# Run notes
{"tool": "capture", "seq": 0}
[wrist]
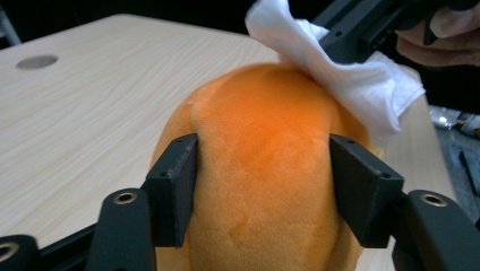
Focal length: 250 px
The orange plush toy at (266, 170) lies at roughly eighty-two millimetres from the camera.
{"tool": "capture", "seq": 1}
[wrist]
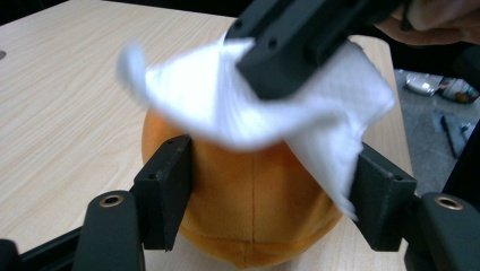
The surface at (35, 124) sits two hundred thirty-six millimetres from the camera.
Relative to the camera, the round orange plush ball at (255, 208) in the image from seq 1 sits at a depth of eighty-eight millimetres.
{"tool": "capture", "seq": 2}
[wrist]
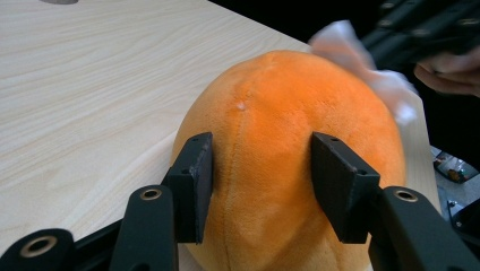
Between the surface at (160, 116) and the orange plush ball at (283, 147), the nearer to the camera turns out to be the orange plush ball at (283, 147).
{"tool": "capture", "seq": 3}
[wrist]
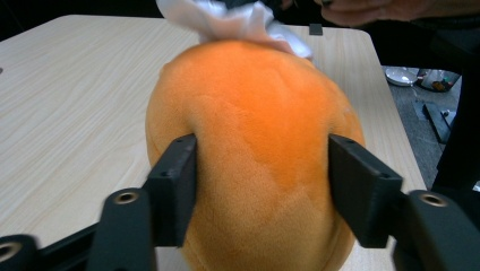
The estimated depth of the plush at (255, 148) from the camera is eighty-seven millimetres.
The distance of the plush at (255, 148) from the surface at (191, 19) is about eighty-four millimetres.
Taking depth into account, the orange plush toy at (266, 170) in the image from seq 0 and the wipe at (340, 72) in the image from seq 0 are fifty-six millimetres apart.
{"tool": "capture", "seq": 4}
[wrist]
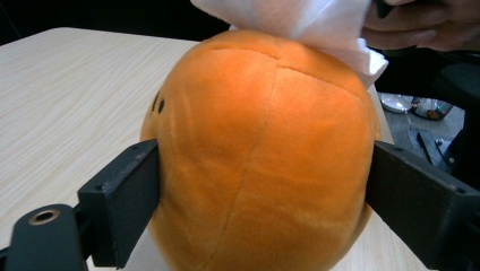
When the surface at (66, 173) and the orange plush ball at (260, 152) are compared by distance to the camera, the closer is the orange plush ball at (260, 152).
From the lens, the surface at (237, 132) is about sixty-eight millimetres away.
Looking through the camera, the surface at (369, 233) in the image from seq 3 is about seventy-two millimetres away.
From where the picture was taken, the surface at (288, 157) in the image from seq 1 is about eighty-five millimetres away.
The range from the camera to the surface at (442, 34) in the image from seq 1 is one hundred thirty-five millimetres.
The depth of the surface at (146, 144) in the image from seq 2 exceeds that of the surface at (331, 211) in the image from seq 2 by one hundred eight millimetres.
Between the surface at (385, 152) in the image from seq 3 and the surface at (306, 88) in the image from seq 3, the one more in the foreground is the surface at (306, 88) in the image from seq 3.
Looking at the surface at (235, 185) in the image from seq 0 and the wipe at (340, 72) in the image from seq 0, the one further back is the wipe at (340, 72) in the image from seq 0.
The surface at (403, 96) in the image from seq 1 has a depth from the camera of one thousand three hundred seventy-eight millimetres.
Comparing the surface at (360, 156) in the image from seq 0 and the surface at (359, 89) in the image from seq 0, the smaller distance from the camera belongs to the surface at (360, 156) in the image from seq 0.
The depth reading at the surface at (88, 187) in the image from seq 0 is one hundred ninety millimetres.
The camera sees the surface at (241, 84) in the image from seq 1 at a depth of seventy-four millimetres.
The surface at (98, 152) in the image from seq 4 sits two hundred twenty-one millimetres from the camera.
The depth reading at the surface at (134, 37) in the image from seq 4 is four hundred fifty-three millimetres.
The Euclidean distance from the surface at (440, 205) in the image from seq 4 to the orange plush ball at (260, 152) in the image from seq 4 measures forty-nine millimetres.
